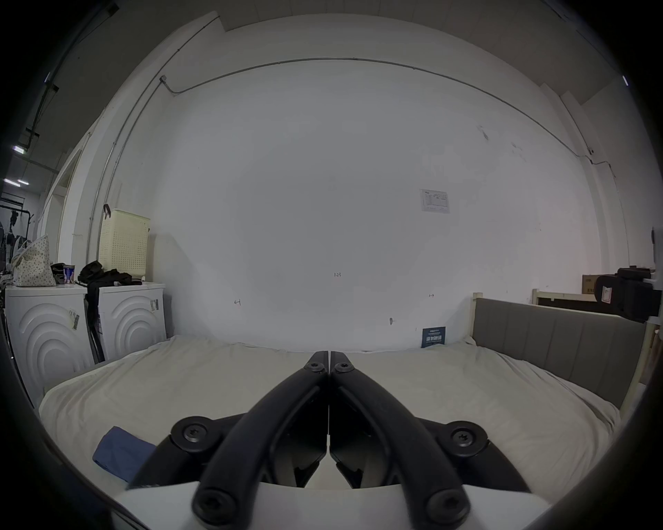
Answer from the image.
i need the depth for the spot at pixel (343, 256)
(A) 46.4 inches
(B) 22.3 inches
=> A
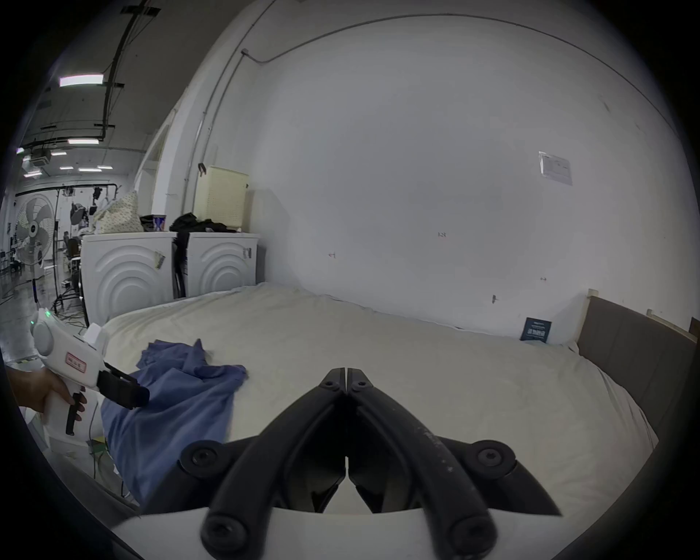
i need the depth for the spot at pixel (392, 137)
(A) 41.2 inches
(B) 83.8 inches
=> A
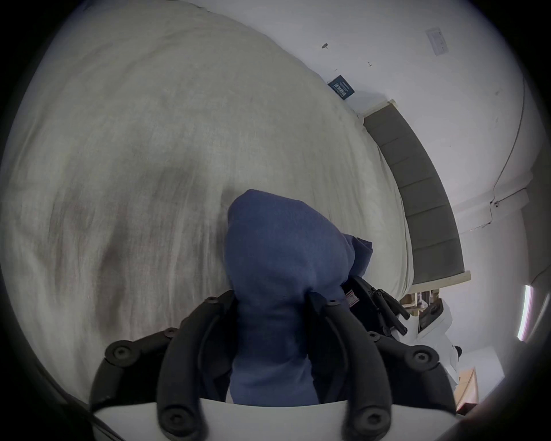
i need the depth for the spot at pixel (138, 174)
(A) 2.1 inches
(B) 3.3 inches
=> B
